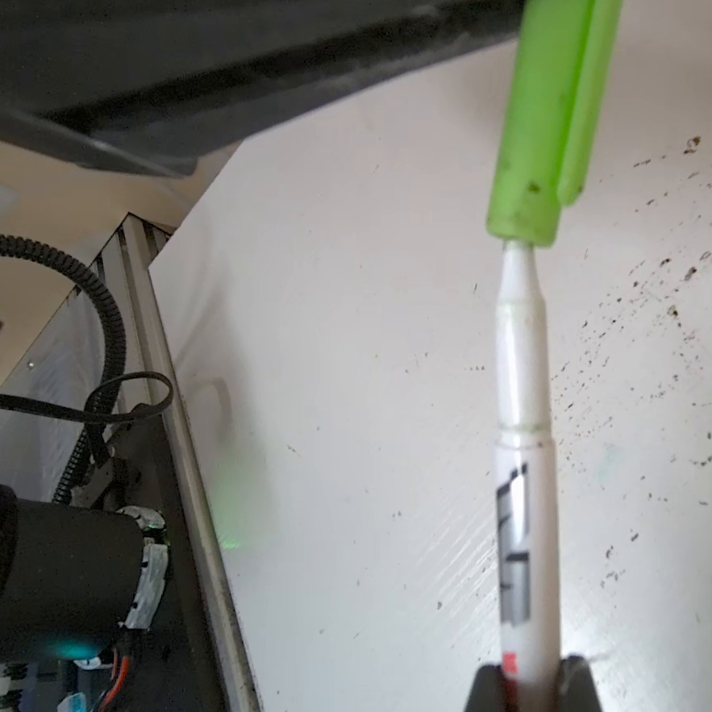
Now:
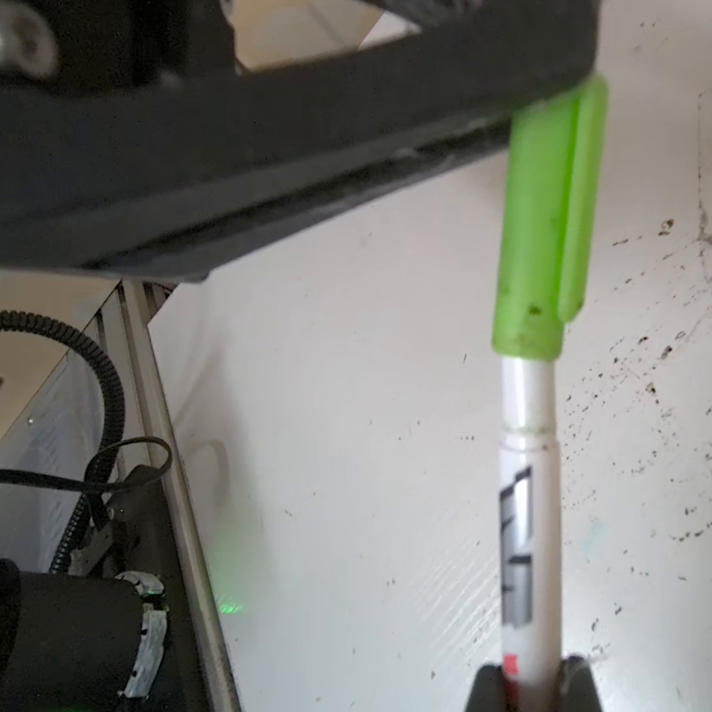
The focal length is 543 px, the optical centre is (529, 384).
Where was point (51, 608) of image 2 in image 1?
[50, 536]
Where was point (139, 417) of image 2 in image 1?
[139, 353]
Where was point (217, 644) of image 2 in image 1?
[219, 579]
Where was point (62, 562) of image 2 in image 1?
[63, 497]
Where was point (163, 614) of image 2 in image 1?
[164, 548]
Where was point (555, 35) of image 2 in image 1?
moved
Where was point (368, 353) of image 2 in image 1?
[375, 287]
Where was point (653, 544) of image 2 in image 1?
[673, 470]
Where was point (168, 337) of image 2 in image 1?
[170, 279]
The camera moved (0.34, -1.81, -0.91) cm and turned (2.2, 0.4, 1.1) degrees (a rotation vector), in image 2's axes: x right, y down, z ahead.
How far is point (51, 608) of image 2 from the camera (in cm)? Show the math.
Match in image 1: (50, 536)
Lens distortion: small, but non-square pixels can throw off triangulation
Depth by eye: about 23.2 cm
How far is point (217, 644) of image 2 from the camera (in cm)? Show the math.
Match in image 1: (219, 579)
Lens distortion: small, but non-square pixels can throw off triangulation
Depth by eye: about 25.9 cm
